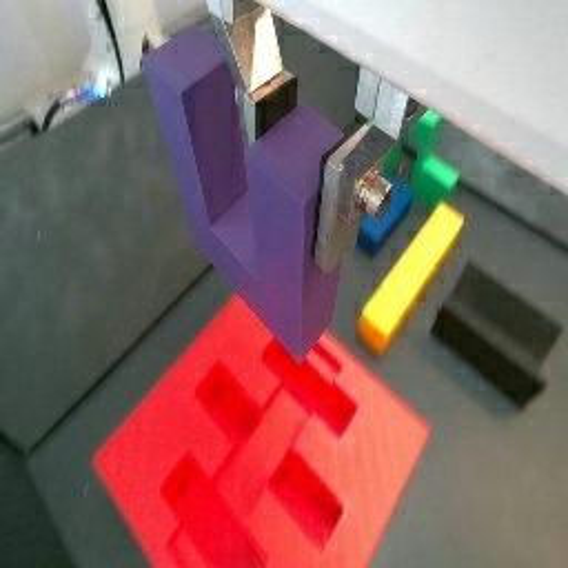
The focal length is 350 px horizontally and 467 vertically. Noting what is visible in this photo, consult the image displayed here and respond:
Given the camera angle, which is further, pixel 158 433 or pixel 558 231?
pixel 558 231

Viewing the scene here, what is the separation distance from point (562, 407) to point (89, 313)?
21.98 inches

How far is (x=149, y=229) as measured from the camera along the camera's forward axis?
17.50 inches

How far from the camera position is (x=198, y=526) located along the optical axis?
1.077ft

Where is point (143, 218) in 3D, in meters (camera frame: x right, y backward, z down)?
(-0.170, -0.440, -0.065)

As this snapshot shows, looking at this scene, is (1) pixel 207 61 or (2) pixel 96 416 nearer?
(1) pixel 207 61

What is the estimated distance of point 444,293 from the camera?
1.558 feet

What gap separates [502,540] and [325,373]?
0.686ft

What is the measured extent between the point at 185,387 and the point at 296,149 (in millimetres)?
273

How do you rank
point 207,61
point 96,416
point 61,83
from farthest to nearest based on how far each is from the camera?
point 61,83 > point 96,416 > point 207,61

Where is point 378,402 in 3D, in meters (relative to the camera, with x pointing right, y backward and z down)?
(0.101, -0.349, 0.088)

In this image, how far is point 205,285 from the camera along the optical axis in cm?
48.5

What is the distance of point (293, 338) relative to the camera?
189 millimetres

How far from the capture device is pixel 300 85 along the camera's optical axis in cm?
57.5

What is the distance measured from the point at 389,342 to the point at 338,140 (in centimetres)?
33.7

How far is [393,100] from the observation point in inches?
4.01

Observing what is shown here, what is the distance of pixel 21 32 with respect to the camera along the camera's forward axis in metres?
0.65

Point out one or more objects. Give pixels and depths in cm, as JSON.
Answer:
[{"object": "board", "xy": [256, 455], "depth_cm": 33.5}]
